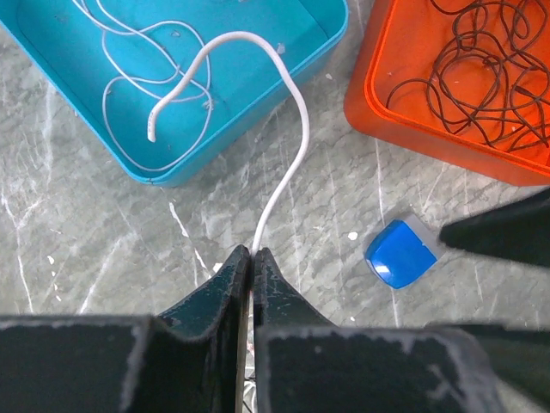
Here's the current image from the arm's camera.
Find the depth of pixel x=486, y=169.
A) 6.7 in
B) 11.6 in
B) 11.6 in
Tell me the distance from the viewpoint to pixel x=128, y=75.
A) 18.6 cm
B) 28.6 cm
B) 28.6 cm
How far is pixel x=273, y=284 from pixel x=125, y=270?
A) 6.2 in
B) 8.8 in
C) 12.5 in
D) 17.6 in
B) 8.8 in
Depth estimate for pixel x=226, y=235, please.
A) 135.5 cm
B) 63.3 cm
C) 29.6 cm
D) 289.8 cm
C) 29.6 cm
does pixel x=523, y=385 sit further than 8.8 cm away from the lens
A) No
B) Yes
B) Yes
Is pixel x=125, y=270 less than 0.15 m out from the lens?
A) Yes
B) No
B) No
